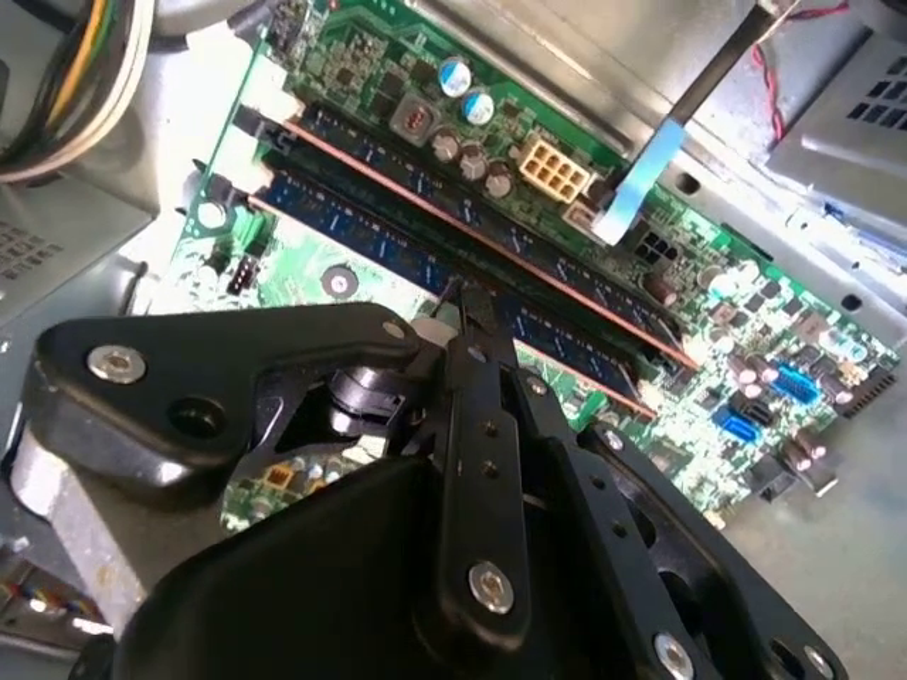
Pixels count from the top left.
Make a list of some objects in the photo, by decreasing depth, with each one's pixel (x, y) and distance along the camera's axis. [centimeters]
- blue RAM module: [724, 418]; 21.3 cm
- blue RAM module: [791, 383]; 20.7 cm
- multicolored wire bundle: [53, 601]; 20.3 cm
- red wire: [770, 78]; 16.9 cm
- gray vented metal box: [848, 150]; 15.3 cm
- green circuit board: [362, 58]; 15.1 cm
- multicolored wire bundle: [92, 74]; 14.7 cm
- gray vented metal box: [58, 240]; 14.3 cm

